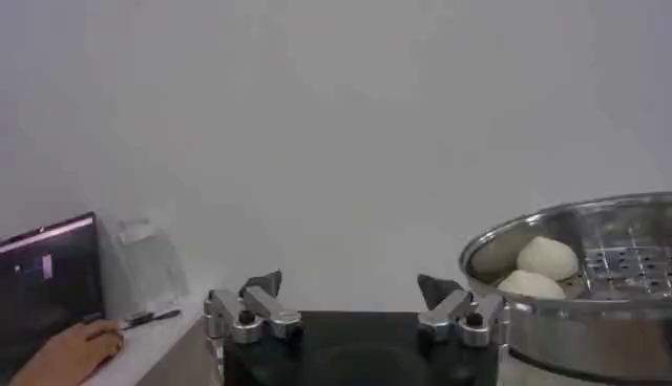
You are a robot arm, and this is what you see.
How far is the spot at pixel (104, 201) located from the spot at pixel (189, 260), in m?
0.239 m
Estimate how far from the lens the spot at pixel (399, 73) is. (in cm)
65.8 cm
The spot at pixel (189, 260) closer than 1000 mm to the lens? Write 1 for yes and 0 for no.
1
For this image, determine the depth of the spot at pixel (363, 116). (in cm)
68.2 cm
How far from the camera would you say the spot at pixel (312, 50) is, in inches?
26.5 in
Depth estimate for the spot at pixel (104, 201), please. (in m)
0.789 m
